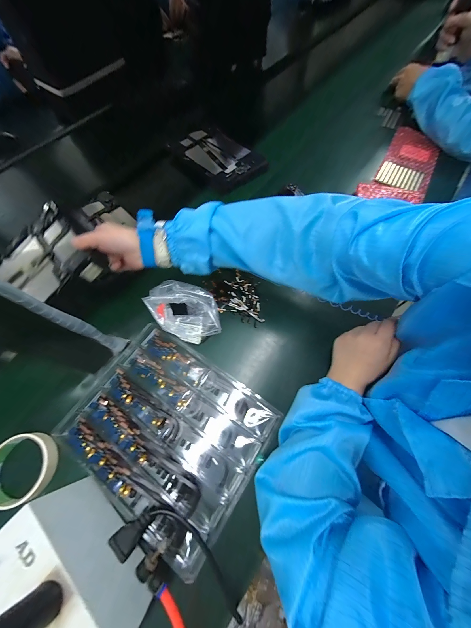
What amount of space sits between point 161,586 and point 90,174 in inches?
45.24

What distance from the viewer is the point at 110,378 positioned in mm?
362

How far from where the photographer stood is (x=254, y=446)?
315 mm

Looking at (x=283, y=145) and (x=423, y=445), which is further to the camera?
(x=283, y=145)

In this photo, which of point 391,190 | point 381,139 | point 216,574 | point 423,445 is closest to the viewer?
point 423,445

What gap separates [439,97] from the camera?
0.54 meters

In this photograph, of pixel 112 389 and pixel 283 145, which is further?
pixel 283 145

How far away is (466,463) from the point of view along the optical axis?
16.5 cm

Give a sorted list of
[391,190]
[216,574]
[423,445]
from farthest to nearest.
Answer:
[391,190]
[216,574]
[423,445]

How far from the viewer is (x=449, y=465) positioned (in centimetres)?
17.3

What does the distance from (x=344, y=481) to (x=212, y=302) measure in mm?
290

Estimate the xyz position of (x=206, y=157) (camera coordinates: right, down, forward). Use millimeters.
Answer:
(-77, -406, 574)

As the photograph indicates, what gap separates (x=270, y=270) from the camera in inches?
12.07

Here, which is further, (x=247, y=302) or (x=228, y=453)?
(x=247, y=302)

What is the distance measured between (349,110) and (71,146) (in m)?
0.92

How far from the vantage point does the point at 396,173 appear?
55.8cm

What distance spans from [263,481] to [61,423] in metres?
0.31

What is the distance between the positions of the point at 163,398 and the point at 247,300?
0.728 ft

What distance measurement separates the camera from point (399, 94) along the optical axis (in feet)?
2.15

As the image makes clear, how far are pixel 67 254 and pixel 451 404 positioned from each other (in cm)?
47.8

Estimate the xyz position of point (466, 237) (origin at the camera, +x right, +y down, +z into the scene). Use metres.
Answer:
(0.183, -0.060, 0.175)

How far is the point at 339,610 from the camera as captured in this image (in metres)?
0.17

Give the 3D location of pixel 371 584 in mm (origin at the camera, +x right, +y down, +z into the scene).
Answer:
(101, 202, 163)
